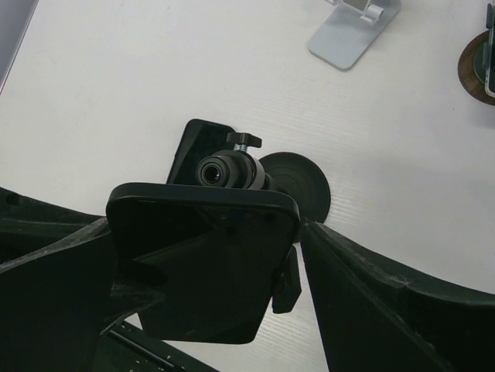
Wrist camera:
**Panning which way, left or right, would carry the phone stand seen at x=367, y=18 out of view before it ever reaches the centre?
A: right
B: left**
B

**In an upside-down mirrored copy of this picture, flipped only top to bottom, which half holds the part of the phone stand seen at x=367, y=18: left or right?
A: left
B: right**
B

